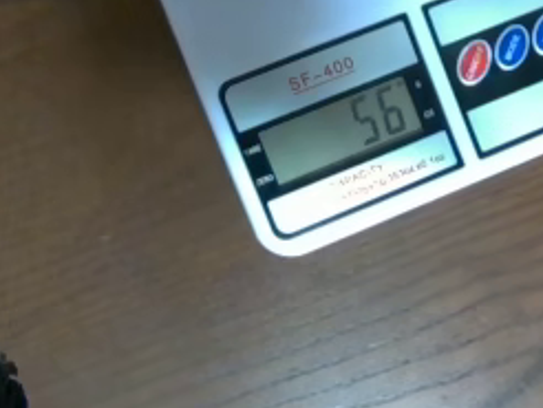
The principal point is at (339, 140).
Q1. Find the display in the camera frame (x right, y down, z forward) and report its coordinates in metres.
A1. (0.009, -0.007, 0.244)

